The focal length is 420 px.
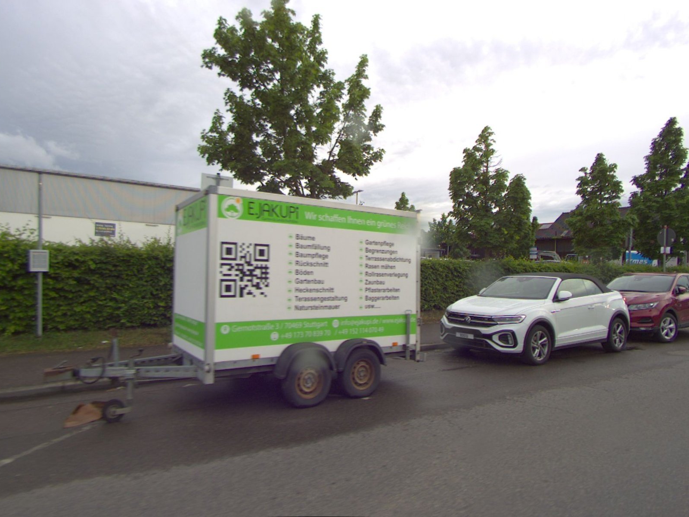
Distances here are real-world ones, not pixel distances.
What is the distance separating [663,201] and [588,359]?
17581 mm

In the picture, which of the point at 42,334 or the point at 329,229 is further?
the point at 42,334

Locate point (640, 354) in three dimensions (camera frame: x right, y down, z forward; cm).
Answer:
(546, 172, 816)

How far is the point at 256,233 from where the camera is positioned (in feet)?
15.1

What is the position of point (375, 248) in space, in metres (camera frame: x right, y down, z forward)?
(0.40, -0.12, 5.58)

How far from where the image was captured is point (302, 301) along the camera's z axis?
494 centimetres

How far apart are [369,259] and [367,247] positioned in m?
0.15

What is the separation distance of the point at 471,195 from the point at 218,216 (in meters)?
11.4

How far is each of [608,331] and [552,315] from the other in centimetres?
197

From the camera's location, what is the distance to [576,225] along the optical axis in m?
18.9

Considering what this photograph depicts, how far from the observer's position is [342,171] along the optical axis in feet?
34.7

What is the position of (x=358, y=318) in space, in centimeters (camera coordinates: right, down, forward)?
(18, 72, 537)

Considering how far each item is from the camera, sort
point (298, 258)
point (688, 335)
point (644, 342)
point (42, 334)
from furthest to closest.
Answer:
1. point (688, 335)
2. point (644, 342)
3. point (42, 334)
4. point (298, 258)

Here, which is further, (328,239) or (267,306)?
(328,239)

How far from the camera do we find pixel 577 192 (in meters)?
18.7

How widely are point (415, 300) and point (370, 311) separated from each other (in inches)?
30.9

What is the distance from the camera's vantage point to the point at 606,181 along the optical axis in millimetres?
17900

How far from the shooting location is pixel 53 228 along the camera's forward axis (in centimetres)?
3597

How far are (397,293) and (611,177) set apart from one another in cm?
1563

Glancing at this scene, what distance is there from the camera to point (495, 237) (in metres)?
14.0

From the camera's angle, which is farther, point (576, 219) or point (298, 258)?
point (576, 219)

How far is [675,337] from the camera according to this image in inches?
398

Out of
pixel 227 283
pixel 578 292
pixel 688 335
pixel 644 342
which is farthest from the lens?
pixel 688 335
